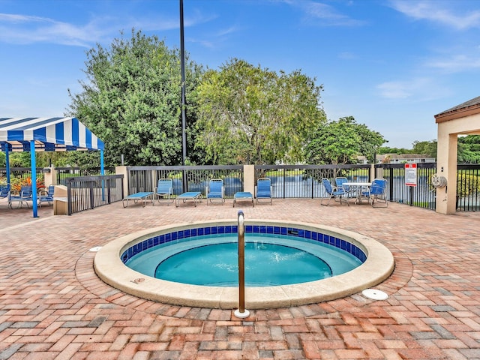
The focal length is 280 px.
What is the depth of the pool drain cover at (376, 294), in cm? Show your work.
Opposite edges: (361, 291), (388, 297)
Physical size ≈ 27.4 cm
Apparent size = √((388 − 361)² + (297 − 291)²) = 28 px
Distance from the camera = focal length × physical size ÷ apparent size = 280 × 27.4 ÷ 28 = 274.0 cm
